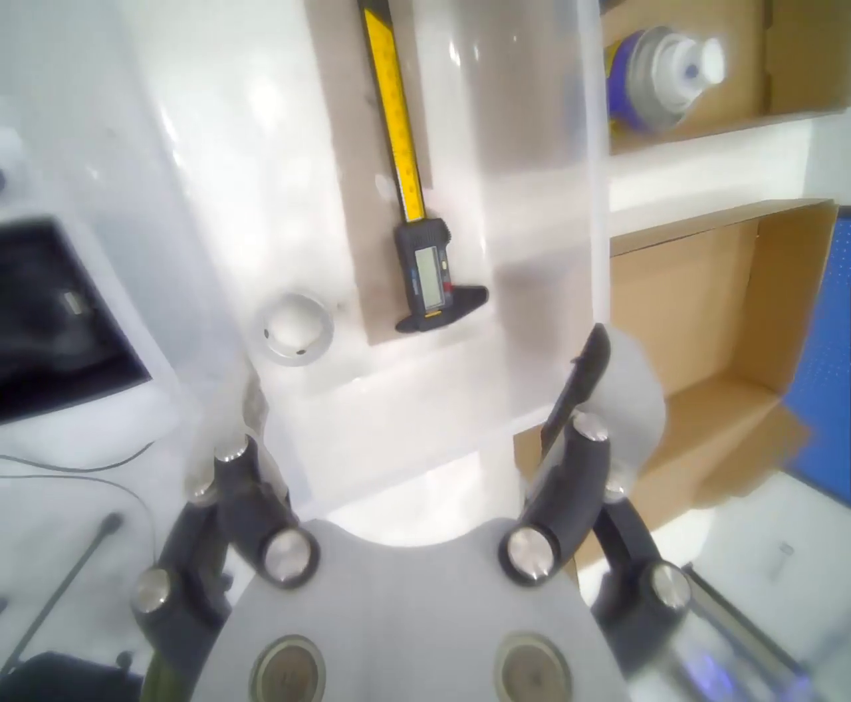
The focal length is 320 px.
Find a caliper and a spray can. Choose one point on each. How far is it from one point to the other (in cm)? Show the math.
Caliper: at (416, 219), depth: about 20.1 cm
Spray can: at (659, 78), depth: about 11.7 cm
Gap across the image: about 10.3 cm
Depth gap = 20.1 - 11.7 = 8.4 cm
Total distance = sqrt(gap across the image^2 + depth gap^2) = sqrt(10.3^2 + 8.4^2) = 13.3 cm
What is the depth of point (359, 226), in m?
0.20
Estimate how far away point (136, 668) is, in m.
1.08
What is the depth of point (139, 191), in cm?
16.4
